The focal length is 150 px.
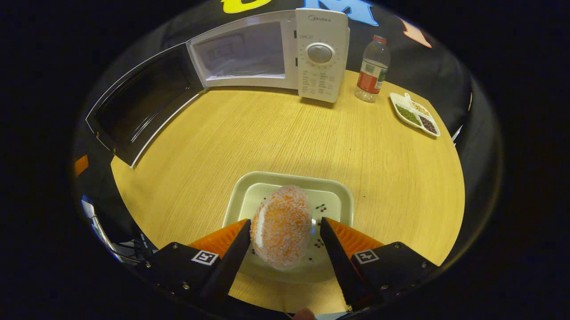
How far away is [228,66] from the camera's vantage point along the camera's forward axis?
30.9 cm

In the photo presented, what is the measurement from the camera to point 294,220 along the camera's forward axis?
0.123m

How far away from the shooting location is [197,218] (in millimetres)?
174

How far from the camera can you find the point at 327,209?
0.172 meters

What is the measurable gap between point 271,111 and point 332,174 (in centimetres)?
19.2

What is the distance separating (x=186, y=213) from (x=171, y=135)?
0.250 m

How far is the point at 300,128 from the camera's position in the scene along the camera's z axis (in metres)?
0.248

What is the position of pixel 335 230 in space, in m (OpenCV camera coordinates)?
(0.048, 0.073, 0.118)

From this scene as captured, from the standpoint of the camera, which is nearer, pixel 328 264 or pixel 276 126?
pixel 328 264

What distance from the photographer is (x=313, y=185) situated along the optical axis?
0.603 feet

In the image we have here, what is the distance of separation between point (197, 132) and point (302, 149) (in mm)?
239

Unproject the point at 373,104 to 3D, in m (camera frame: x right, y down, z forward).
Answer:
(0.223, -0.170, 0.280)

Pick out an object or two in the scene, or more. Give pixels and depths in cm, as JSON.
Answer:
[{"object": "food", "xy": [282, 226], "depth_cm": 11.8}, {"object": "small tray", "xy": [334, 195], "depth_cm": 18.1}]

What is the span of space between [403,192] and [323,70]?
278 mm

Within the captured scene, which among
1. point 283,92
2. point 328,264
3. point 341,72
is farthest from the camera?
point 283,92

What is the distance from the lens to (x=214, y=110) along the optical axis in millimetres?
307

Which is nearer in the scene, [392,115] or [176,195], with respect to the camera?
[176,195]

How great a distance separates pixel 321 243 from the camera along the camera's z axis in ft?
0.479
